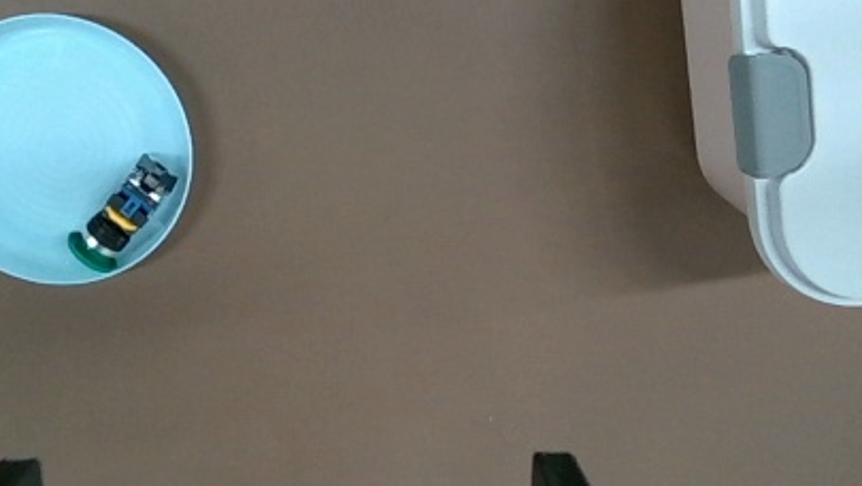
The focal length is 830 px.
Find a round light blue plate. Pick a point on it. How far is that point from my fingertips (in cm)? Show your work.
Where the fingertips would meet: pixel (293, 470), depth ≈ 16.4 cm
Round light blue plate: pixel (37, 116), depth ≈ 56.4 cm
Ahead = object depth - fingertip depth = 56.4 - 16.4 = 40.0 cm
Right of the fingertips ≈ -20.1 cm
Down from the fingertips ≈ -9.1 cm
Total distance = sqrt(ahead^2 + right^2 + down^2) = sqrt(40.0^2 + (-20.1)^2 + (-9.1)^2) = 45.7 cm
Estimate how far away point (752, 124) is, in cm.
42.0
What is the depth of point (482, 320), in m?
0.601
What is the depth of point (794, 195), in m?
0.425
